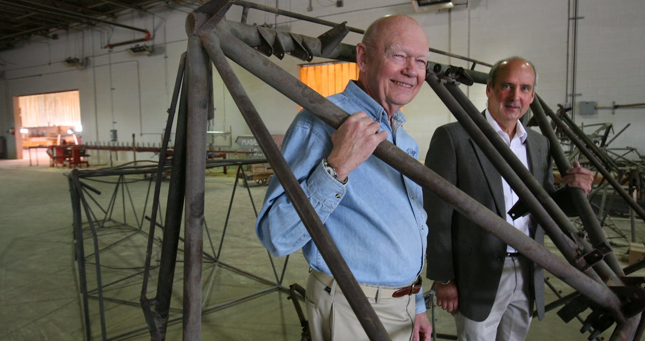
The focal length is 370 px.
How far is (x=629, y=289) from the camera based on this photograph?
119 centimetres

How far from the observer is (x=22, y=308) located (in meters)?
3.36

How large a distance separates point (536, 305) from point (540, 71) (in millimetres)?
7406

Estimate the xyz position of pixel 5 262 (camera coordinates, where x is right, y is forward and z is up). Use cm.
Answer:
(-383, 450, -111)

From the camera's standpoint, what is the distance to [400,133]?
1413 mm

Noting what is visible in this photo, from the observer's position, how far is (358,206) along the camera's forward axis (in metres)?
1.10

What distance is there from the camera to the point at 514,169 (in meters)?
1.53

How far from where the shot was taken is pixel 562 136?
5286 mm

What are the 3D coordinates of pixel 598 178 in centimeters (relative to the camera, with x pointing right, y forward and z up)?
(487, 651, -14)

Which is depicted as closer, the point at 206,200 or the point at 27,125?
the point at 206,200

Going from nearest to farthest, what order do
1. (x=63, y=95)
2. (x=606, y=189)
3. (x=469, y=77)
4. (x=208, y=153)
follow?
(x=469, y=77) → (x=606, y=189) → (x=208, y=153) → (x=63, y=95)

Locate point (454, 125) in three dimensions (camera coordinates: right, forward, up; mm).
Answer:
(628, 1756, 215)

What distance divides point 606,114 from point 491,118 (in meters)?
7.30

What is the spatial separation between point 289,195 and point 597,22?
348 inches

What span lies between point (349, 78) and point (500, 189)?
8520 millimetres

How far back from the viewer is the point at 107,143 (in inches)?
593

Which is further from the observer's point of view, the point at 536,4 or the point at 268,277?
the point at 536,4

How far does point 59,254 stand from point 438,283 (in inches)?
195

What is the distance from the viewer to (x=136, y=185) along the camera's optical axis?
1059 cm

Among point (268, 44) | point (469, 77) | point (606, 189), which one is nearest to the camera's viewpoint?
point (268, 44)

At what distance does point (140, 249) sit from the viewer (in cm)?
500

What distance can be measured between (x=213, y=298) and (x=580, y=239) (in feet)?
10.3

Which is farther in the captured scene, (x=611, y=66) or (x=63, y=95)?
(x=63, y=95)
